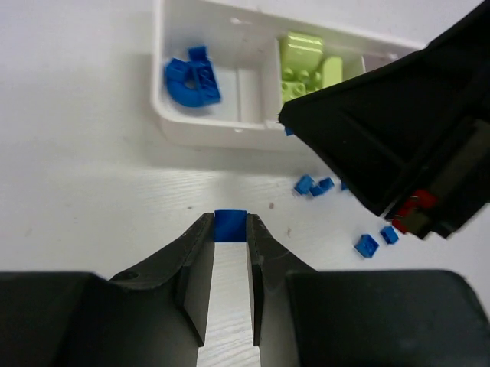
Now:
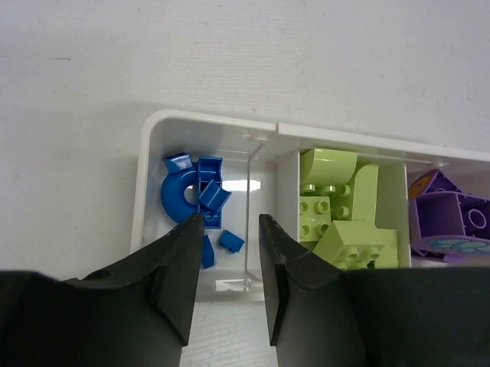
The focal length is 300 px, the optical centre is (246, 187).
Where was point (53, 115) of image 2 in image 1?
[70, 18]
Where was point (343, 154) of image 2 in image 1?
[312, 38]
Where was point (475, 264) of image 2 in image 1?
hidden
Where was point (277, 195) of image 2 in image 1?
[262, 87]
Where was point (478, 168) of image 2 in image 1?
hidden
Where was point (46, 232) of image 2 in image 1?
[72, 108]
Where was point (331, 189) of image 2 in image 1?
[305, 73]
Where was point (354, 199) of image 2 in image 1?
[324, 81]
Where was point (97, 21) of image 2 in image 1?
out of view
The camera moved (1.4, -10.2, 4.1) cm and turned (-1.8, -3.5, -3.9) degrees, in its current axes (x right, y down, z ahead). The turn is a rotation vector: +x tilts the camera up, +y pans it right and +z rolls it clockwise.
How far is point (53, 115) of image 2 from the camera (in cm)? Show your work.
In image 1: (70, 18)
Lens distortion: small
Corrected for the turn = (70, 18) rotated by (1.8, 3.5, 3.9) degrees = (103, 0)
Parallax in y = 0 - 115 = -115 px
Pixels from centre = 0 - 187 = -187 px
Depth = (focal length * move down - pixels from centre * move ahead) / parallax = (300 * (-10.2) - (-187) * 4.1) / (-115) = (-3060 - (-766.7)) / (-115) = -2293.3 / (-115) = 19.9 cm
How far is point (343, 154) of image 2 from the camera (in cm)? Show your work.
In image 1: (312, 38)
Lens distortion: small
Corrected for the turn = (312, 38) rotated by (1.8, 3.5, 3.9) degrees = (343, 29)
Parallax in y = 29 - 154 = -125 px
Pixels from centre = 29 - 187 = -158 px
Depth = (focal length * move down - pixels from centre * move ahead) / parallax = (300 * (-10.2) - (-158) * 4.1) / (-125) = (-3060 - (-647.8)) / (-125) = -2412.2 / (-125) = 19.3 cm
